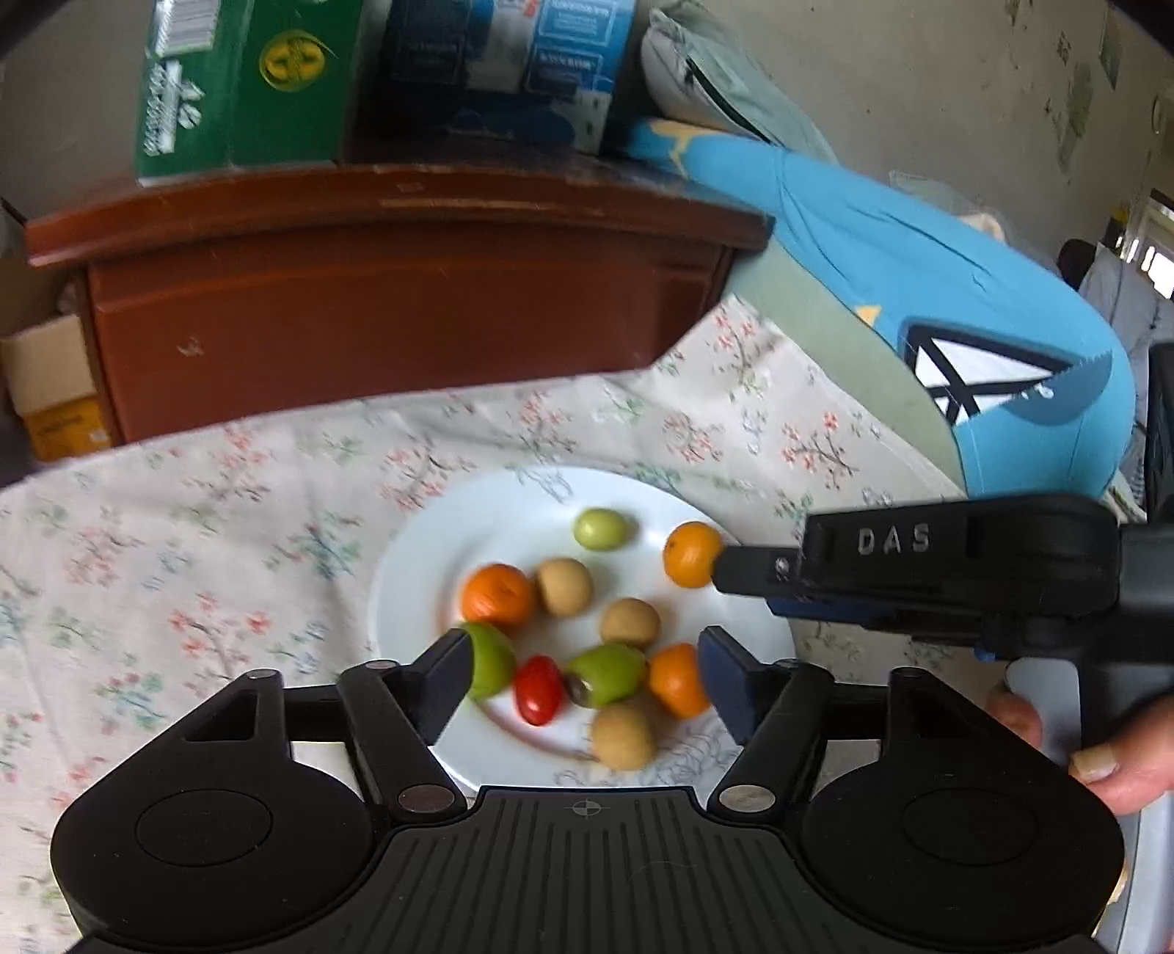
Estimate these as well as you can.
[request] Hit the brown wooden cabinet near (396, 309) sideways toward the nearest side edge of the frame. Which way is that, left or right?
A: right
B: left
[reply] B
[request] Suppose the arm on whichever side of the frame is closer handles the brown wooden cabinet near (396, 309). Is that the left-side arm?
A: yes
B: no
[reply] A
